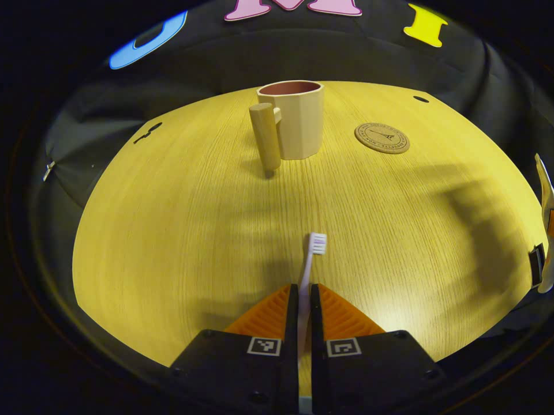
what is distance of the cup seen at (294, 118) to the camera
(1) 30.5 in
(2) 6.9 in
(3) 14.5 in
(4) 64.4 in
2
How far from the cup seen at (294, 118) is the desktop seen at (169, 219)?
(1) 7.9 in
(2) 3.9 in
1
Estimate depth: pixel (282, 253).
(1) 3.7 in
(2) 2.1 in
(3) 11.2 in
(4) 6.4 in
4
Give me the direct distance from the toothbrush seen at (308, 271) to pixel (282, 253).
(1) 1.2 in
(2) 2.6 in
1
